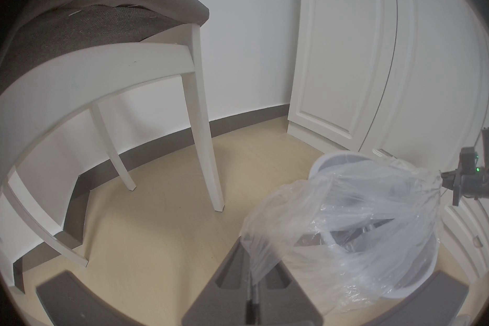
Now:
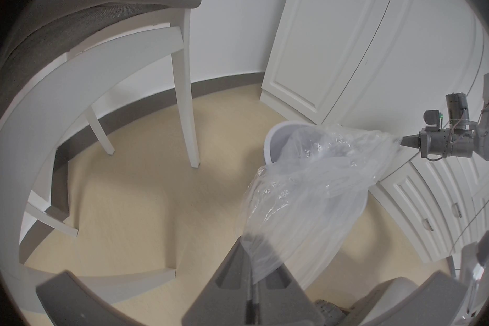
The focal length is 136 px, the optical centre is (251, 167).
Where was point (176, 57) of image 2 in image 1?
[187, 80]
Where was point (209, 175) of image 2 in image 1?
[234, 220]
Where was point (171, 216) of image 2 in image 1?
[187, 267]
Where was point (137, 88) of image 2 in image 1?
[161, 125]
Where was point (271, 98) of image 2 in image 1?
[299, 130]
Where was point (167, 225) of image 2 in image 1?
[182, 276]
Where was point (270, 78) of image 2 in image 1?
[296, 108]
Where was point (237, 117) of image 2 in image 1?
[264, 153]
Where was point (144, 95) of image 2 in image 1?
[168, 132]
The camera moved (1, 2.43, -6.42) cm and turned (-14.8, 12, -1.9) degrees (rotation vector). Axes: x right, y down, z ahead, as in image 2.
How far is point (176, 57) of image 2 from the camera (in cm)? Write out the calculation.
Match in image 1: (187, 80)
Lens distortion: too large to triangulate
Estimated depth ≈ 17.4 cm
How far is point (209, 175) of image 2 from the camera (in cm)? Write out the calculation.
Match in image 1: (234, 220)
Lens distortion: small
Without the rotation = (234, 220) rotated by (14.8, -12, 1.9) degrees = (205, 183)
Disparity in y = 183 - 175 = 8 px, too small to triangulate
Estimated depth ≈ 44.3 cm
